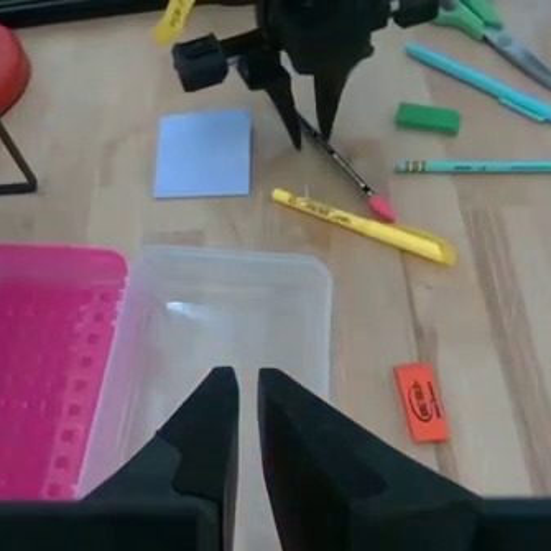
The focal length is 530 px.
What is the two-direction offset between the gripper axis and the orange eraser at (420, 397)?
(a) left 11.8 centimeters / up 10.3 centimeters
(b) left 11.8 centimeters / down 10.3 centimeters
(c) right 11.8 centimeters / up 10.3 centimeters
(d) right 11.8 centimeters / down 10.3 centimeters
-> (d) right 11.8 centimeters / down 10.3 centimeters
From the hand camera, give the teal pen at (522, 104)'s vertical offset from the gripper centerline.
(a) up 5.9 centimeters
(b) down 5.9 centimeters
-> (a) up 5.9 centimeters
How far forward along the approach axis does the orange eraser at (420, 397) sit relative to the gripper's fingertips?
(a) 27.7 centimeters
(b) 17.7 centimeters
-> (b) 17.7 centimeters
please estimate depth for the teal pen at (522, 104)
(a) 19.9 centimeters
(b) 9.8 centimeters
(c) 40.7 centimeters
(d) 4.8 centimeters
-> (c) 40.7 centimeters
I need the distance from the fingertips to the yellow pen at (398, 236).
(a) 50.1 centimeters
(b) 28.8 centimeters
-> (b) 28.8 centimeters
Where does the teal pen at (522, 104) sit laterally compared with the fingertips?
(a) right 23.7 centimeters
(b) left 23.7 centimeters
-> (a) right 23.7 centimeters
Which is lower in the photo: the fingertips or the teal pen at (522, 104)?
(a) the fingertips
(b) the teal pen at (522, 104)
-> (a) the fingertips
